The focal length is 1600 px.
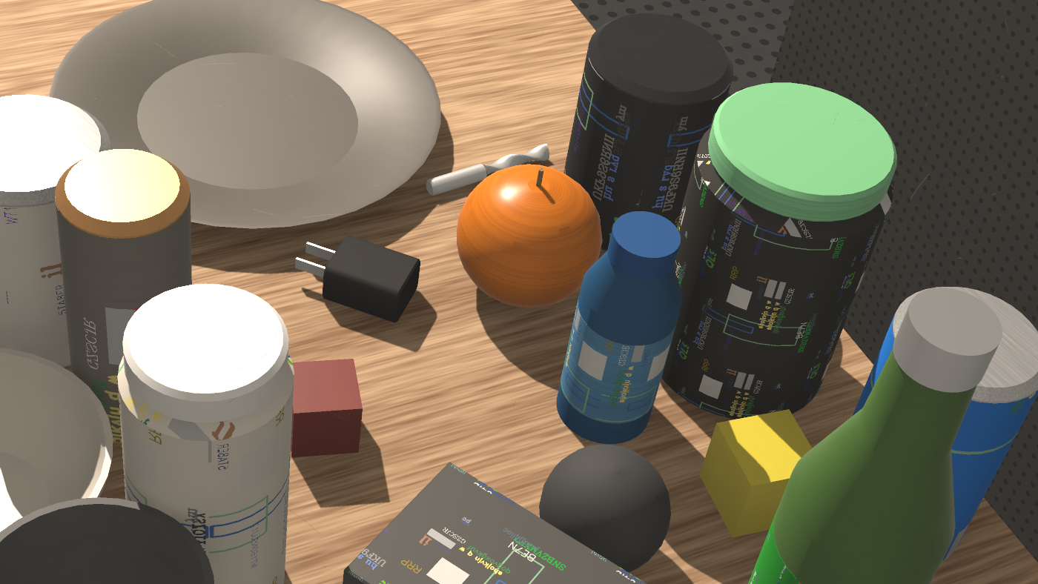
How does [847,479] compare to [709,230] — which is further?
[709,230]

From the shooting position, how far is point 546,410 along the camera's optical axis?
2.508ft

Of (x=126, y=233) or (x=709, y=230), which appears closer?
(x=126, y=233)

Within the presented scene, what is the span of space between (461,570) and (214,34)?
44.3 cm

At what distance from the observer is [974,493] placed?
68.7 cm

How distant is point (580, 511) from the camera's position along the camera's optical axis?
663mm

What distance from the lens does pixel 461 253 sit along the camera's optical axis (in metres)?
0.791

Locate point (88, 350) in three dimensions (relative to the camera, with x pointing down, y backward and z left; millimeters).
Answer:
(25, -675, 182)

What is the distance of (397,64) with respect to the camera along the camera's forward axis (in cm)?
92.1

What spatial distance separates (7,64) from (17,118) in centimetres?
21.8

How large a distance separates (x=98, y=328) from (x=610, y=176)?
0.912 feet

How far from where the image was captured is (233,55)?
3.033ft

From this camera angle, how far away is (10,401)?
0.701 metres

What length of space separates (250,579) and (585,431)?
0.625 feet

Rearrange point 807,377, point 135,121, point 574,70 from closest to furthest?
point 807,377
point 135,121
point 574,70

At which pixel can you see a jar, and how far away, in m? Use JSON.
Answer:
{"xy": [775, 246], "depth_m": 0.691}

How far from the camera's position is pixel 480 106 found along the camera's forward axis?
3.042 ft

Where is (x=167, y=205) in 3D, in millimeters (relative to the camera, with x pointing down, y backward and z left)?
(-34, -636, 140)
